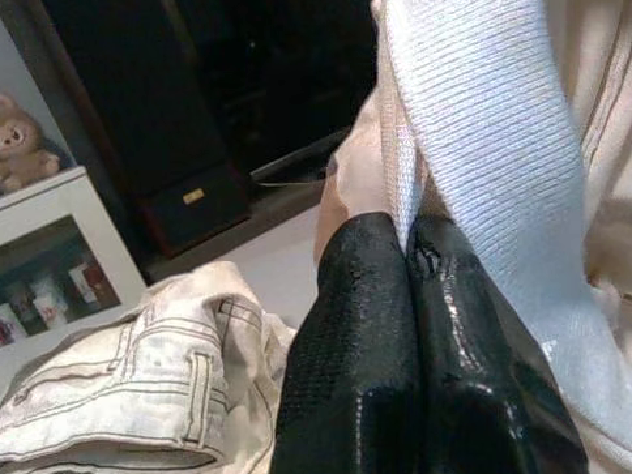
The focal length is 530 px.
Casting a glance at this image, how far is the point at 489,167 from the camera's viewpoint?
0.09 metres

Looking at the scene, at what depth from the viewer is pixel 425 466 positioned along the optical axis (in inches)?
2.48

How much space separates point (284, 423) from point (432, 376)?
18mm

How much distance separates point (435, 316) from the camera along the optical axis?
2.60 inches

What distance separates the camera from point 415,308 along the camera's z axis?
0.07 meters

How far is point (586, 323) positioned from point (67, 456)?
30.2cm

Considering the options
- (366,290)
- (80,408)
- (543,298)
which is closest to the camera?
(366,290)

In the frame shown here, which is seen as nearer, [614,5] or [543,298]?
[543,298]

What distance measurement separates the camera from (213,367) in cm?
33.3

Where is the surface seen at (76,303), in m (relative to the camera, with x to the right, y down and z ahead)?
(-0.559, 0.154, 1.276)

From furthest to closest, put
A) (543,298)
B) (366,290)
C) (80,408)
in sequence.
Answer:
(80,408), (543,298), (366,290)

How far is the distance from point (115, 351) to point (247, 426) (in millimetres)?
102

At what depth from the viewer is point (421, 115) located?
0.09m

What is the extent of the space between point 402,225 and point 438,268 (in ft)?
0.04

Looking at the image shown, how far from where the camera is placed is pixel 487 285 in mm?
73

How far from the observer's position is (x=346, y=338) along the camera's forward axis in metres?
0.06

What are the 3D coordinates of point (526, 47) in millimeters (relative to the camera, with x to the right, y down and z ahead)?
(35, -32, 84)

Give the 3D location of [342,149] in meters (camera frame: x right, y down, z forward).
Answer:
(0.007, -0.022, 0.128)

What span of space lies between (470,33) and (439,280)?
4.3 centimetres

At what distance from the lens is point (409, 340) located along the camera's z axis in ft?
0.21

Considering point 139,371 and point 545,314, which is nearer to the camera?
point 545,314

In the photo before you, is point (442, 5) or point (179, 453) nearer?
point (442, 5)
